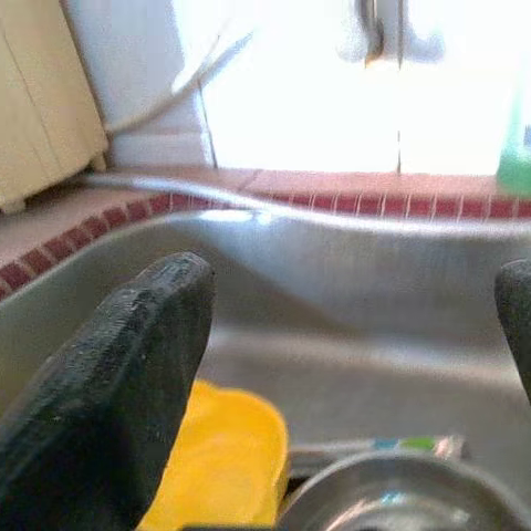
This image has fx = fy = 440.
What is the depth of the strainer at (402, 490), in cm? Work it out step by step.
Actual size ≈ 12.9 cm
Opposite edges: (297, 490), (505, 490)
Size in pixels = 505 − 297 = 208 px
Distance = focal length × actual size / size in pixels = 440 × 12.9 / 208 = 27.3 cm
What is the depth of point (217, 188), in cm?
38.4
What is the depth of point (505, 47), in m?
0.348
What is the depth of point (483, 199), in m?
0.338
